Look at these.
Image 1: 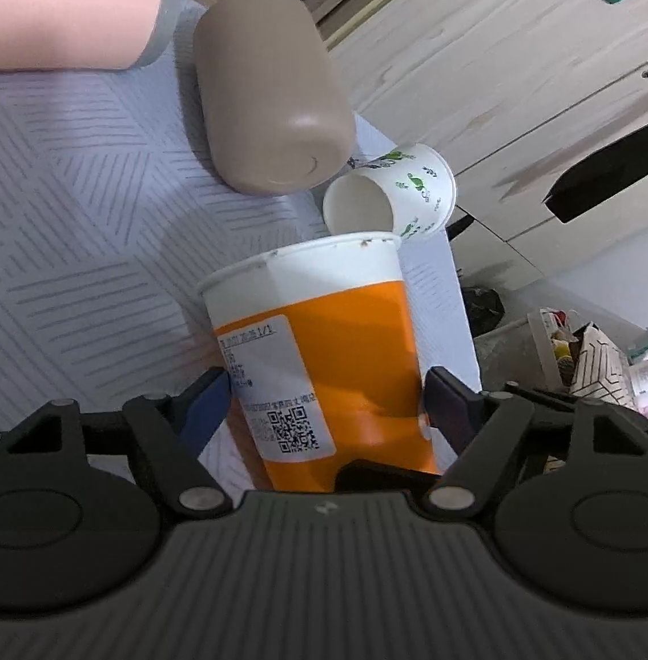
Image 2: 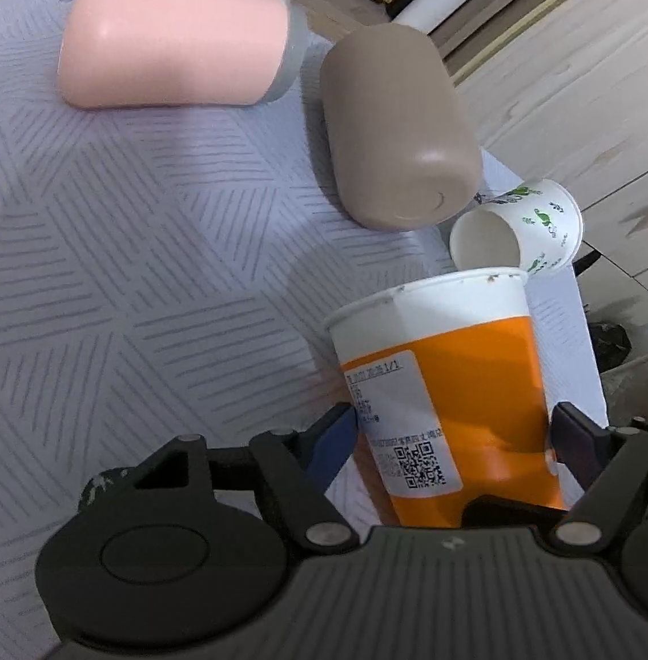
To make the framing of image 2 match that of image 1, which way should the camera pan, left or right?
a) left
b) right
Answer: b
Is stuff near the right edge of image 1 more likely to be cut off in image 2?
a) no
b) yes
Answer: b
